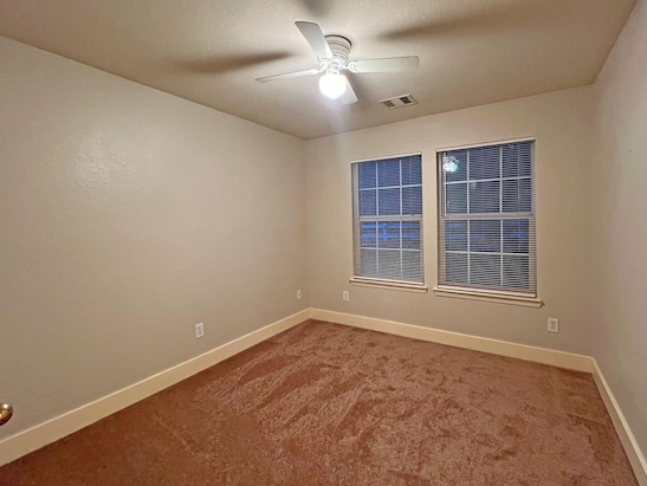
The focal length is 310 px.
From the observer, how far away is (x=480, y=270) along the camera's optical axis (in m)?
3.05

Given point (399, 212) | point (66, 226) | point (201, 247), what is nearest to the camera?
point (66, 226)

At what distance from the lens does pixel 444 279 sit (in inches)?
127

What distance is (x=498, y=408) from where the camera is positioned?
2.13 meters

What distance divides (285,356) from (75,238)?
6.31ft

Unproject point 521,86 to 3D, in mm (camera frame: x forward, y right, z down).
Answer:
(2420, 1606, -1269)

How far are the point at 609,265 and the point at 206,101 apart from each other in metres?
3.30

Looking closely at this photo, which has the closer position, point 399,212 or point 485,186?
point 485,186

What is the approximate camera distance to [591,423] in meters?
1.92

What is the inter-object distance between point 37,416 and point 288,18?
269 cm

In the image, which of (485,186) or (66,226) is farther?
(485,186)

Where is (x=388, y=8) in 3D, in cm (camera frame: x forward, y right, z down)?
(153, 33, -119)

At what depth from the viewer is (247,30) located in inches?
67.4

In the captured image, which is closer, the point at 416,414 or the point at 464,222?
the point at 416,414

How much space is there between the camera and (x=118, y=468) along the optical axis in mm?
1797

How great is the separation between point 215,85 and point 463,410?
2956 mm

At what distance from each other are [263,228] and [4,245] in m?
1.99

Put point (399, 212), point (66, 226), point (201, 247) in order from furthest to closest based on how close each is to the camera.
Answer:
point (399, 212) > point (201, 247) > point (66, 226)

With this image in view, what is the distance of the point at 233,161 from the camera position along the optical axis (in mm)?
3118

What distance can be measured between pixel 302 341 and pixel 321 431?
1419 millimetres

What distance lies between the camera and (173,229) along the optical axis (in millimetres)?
2657

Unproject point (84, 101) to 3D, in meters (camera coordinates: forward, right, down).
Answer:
(2.11, -1.57, -0.94)

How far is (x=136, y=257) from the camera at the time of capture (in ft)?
7.98
